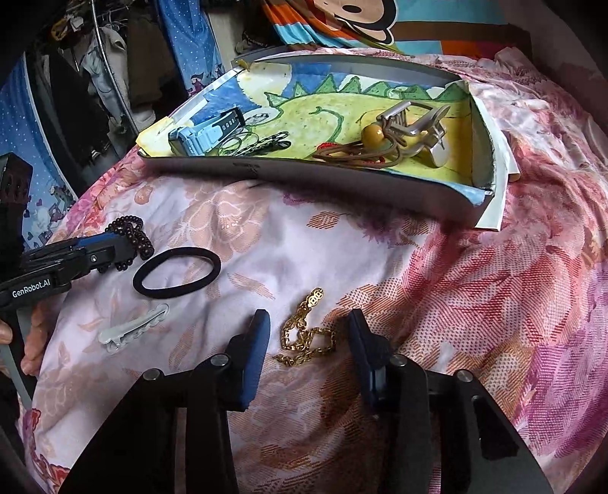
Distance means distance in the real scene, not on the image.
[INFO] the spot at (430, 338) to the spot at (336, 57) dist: 35.9 cm
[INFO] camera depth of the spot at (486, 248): 10.2 cm
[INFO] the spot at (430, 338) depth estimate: 8.0 cm
